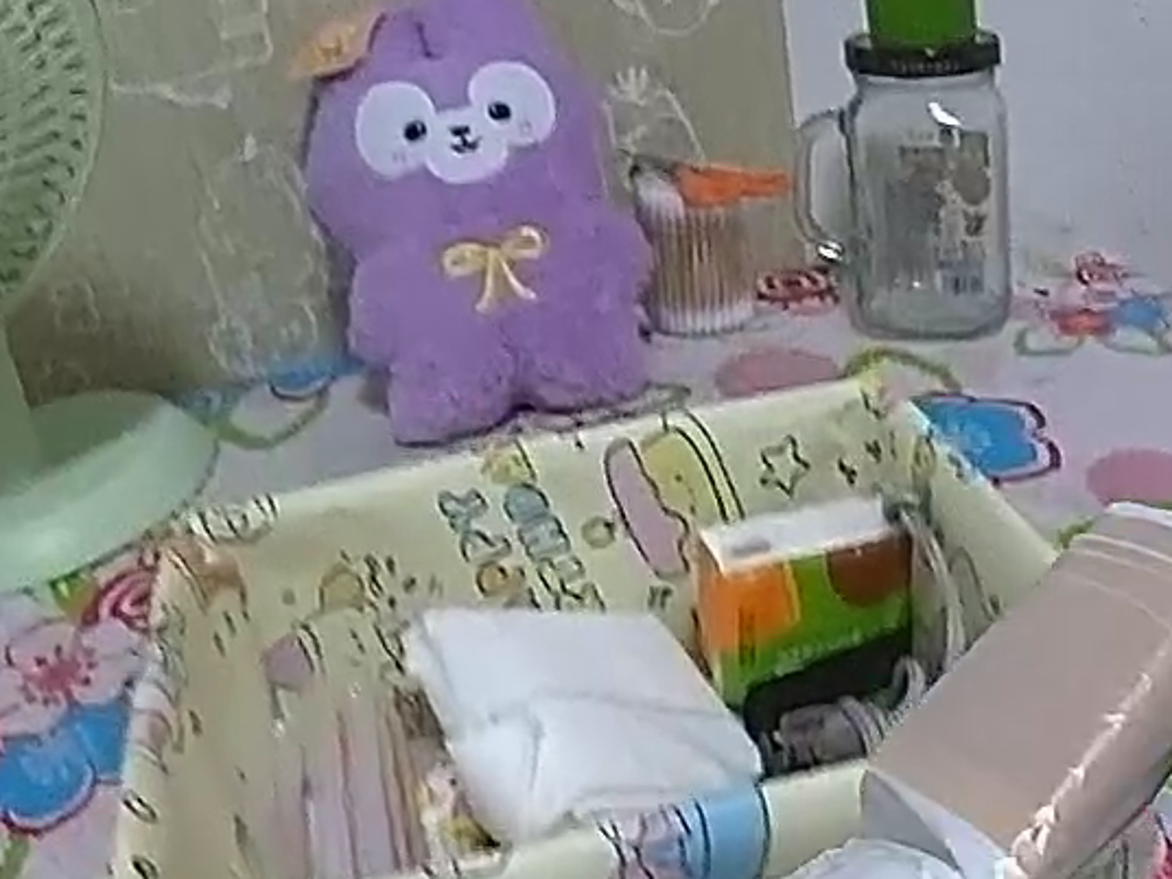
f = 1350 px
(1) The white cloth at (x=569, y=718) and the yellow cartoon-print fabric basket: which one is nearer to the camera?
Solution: the white cloth
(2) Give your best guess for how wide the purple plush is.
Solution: about 12.6 cm
